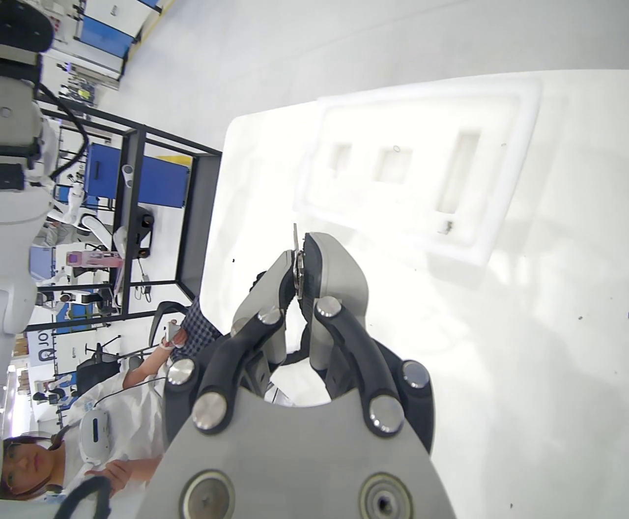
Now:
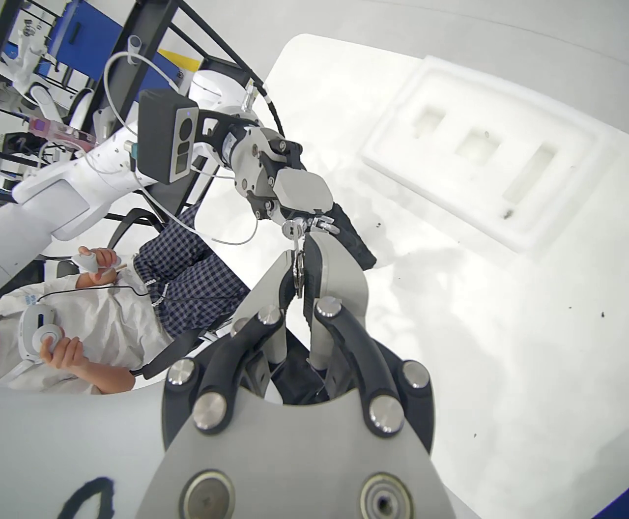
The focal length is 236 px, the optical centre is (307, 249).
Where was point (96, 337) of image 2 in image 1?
[144, 431]
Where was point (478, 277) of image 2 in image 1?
[449, 305]
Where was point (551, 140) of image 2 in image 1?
[467, 126]
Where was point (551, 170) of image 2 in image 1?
[479, 159]
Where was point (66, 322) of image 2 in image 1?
[117, 422]
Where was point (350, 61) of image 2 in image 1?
[273, 126]
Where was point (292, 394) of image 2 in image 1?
hidden
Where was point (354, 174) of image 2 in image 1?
[302, 227]
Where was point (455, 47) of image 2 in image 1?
[401, 52]
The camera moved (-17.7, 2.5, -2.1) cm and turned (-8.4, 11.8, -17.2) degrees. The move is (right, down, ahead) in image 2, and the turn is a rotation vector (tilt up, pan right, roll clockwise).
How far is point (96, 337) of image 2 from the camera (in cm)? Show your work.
In image 1: (144, 431)
Lens distortion: too large to triangulate
Estimated depth ≈ 65.5 cm
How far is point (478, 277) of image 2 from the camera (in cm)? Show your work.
In image 1: (449, 305)
Lens distortion: too large to triangulate
Estimated depth ≈ 36.6 cm
